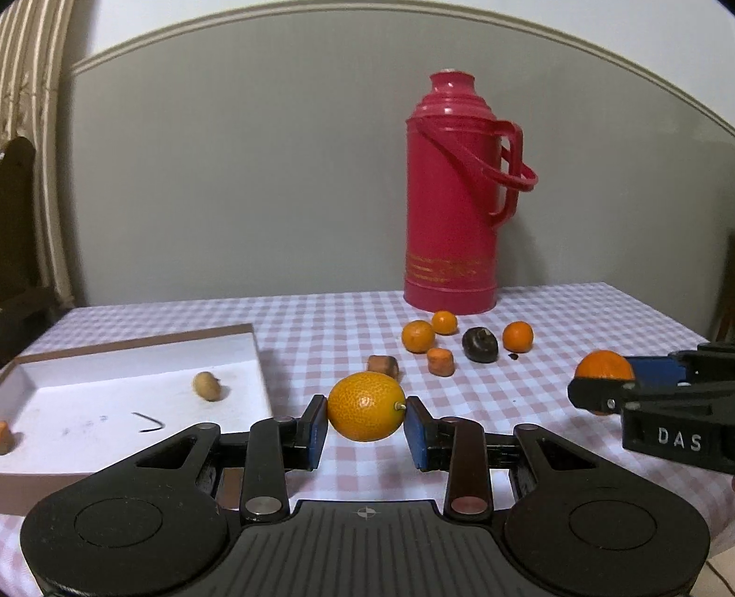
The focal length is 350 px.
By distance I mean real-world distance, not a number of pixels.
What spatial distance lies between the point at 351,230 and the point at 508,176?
0.982 feet

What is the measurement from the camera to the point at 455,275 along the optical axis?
19.21 inches

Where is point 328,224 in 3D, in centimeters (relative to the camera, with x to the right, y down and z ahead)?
(-6.9, -13.0, 60.6)

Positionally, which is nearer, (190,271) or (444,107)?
(444,107)

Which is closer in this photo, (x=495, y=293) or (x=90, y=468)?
(x=90, y=468)

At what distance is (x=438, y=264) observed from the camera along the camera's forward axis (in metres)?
0.492

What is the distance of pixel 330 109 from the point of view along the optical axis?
0.541 m

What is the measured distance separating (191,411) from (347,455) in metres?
0.152

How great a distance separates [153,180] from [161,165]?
3.2 cm

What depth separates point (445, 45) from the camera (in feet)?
1.673

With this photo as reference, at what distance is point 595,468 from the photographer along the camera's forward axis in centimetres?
6.4

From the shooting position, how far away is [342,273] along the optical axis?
0.635 meters

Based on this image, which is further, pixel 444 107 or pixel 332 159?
pixel 332 159

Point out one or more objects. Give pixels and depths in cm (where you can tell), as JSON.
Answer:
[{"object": "open cardboard box", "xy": [254, 352]}, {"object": "yellow-orange citrus fruit", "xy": [366, 406], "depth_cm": 13.4}, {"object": "tan oval fruit", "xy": [208, 385], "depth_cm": 29.0}, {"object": "dark shrivelled fruit", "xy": [481, 344], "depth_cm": 36.3}, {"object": "red thermos flask", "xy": [454, 198], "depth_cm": 45.4}]

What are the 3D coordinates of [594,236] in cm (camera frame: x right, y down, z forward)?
(49.5, -14.3, 64.3)

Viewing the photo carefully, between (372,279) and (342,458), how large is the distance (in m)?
0.433

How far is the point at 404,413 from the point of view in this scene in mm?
137

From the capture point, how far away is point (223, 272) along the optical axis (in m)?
0.617
